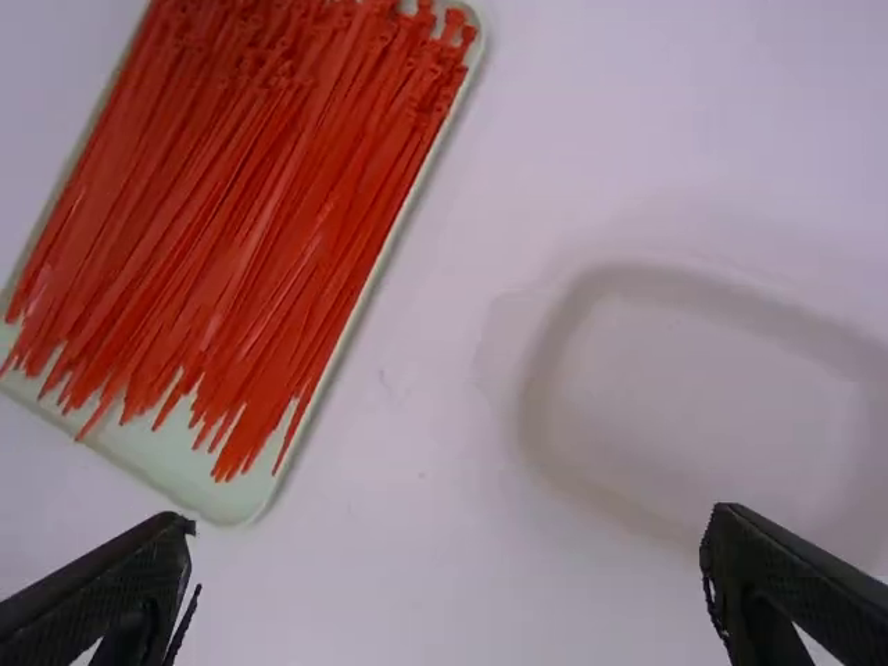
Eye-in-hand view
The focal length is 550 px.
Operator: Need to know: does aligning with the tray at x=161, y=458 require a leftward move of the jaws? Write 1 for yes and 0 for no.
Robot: 1
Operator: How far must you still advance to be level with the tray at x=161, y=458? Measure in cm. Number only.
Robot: 21.9
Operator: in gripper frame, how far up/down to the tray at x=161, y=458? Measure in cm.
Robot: down 15.7
